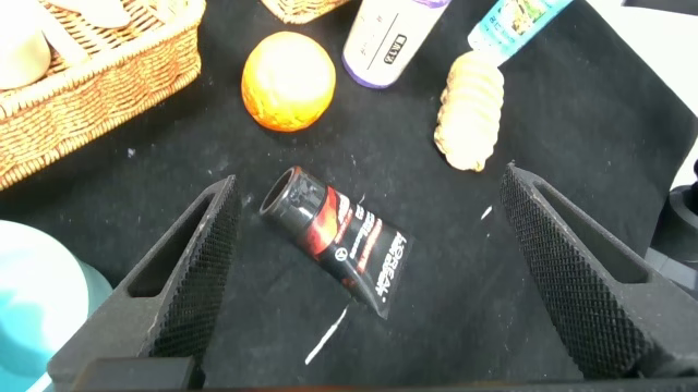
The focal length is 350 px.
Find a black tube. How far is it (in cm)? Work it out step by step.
Position in the image: (357, 246)
Edge pixels: (276, 184), (398, 278)
Size in pixels = sqrt((398 - 276)**2 + (278 - 184)**2) = 154 px
Actual size ~ 12.7 cm
Distance from the camera = focal length * actual size / size in pixels = 350 * 12.7 / 154 = 28.9 cm
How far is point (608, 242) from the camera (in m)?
0.085
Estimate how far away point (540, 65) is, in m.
0.484
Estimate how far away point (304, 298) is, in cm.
26.4
